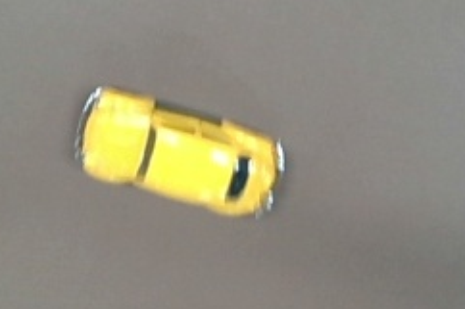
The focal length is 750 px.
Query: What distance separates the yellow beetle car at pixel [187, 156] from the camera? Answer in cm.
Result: 38.3 cm
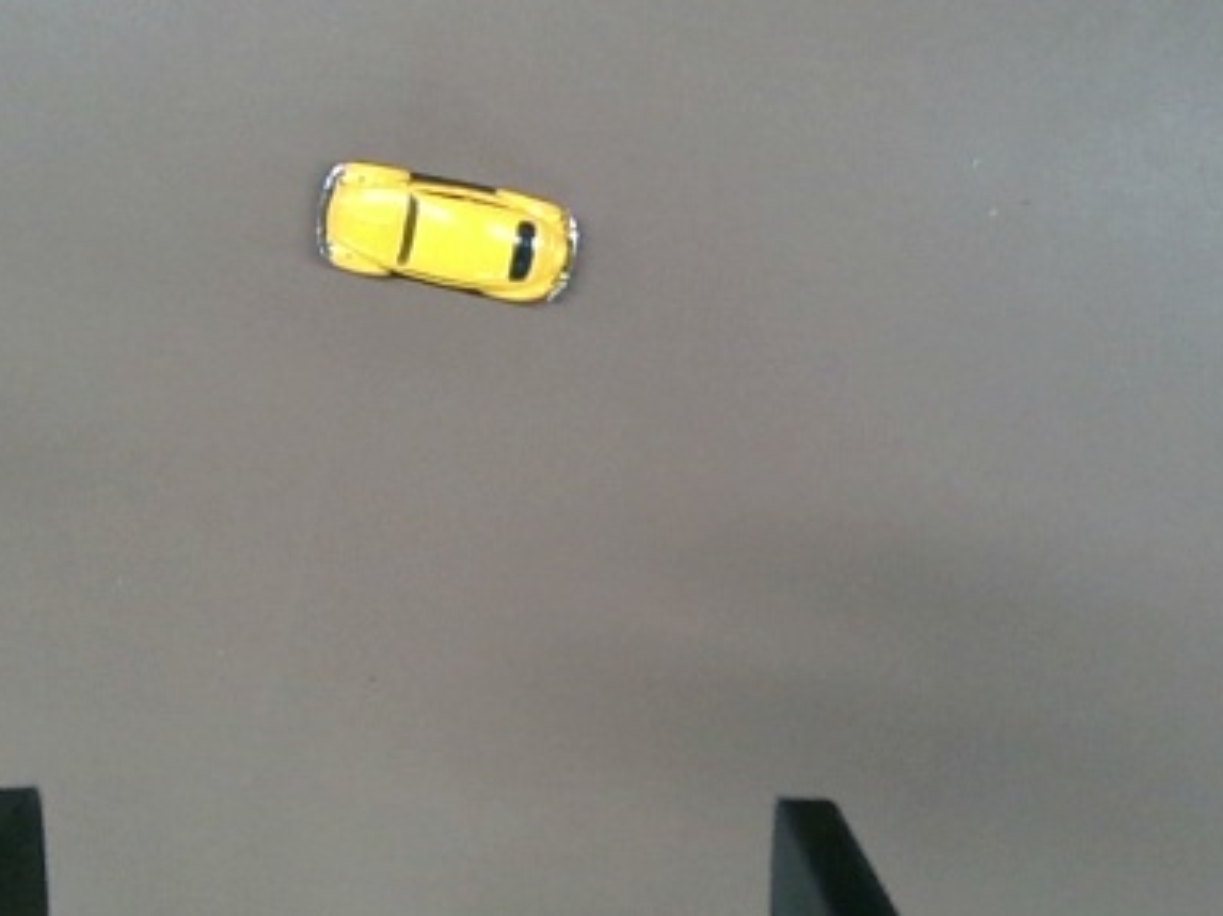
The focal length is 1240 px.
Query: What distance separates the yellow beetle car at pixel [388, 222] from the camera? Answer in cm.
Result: 52.6 cm
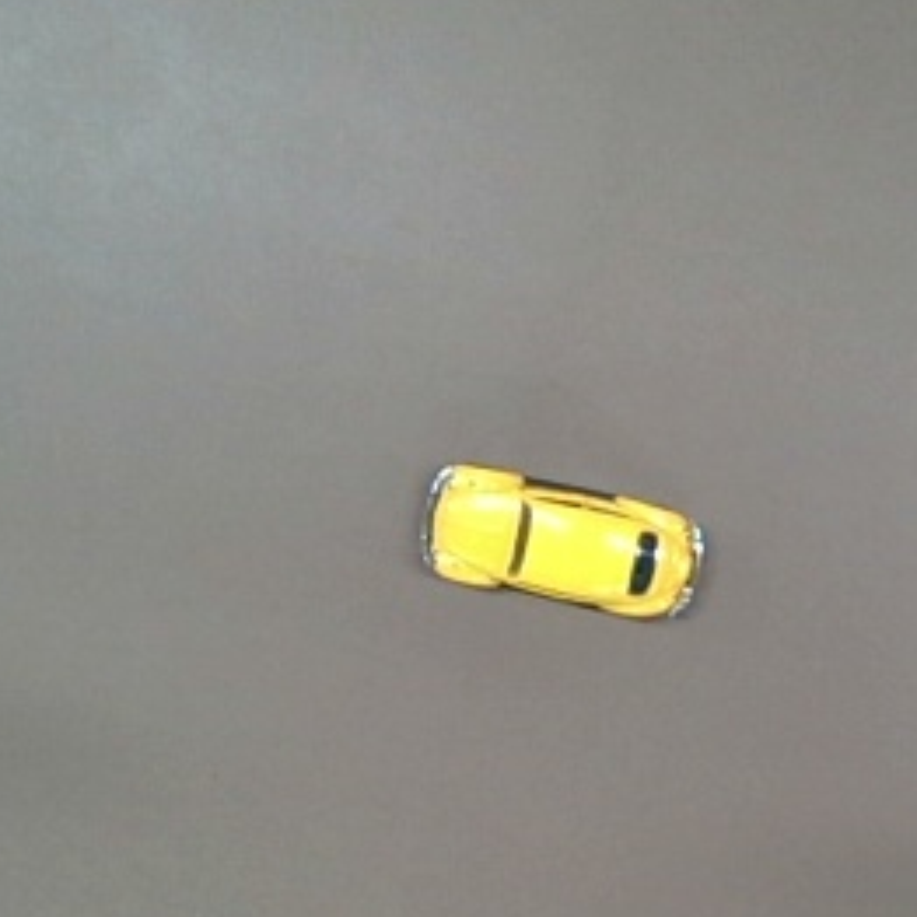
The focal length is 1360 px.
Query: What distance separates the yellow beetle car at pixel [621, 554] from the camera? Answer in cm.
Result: 53.7 cm
